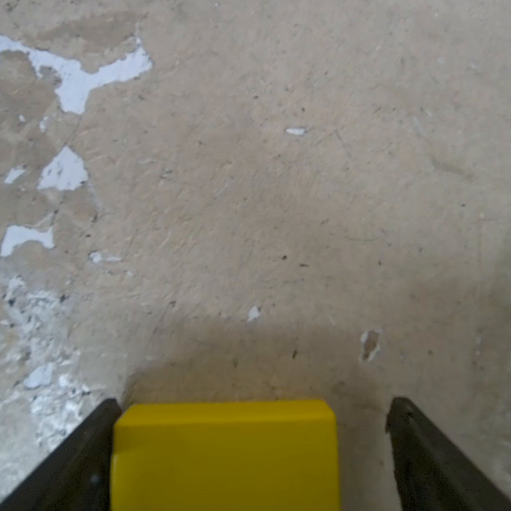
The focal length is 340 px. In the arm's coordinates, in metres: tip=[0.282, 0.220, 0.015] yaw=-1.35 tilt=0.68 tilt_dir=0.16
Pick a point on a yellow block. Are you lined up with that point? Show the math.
Yellow block: at (226, 464)
Spot straight below the gripper: (251, 420)
Gap right in the picture: about -0.007 m
Gap up in the picture: about -0.006 m
Picture right, in the arm's axes = (cos(yaw), sin(yaw)) = (cos(-1.35), sin(-1.35)) = (0.219, -0.976)
Picture up, in the arm's axes = (-sin(yaw), cos(yaw)) = (0.976, 0.219)
Move = gap right * picture right + gap up * picture up = -0.007 * (0.219, -0.976) + (-0.006) * (0.976, 0.219) = (-0.007, 0.006) m
Target = tip + move = (0.282, 0.220) + (-0.007, 0.006) = (0.275, 0.226) m
Length of the move = sqrt((-0.007)^2 + 0.006^2) = 0.009 m
Lined up (within 0.02 m)? 0.009 < 0.02, so yes
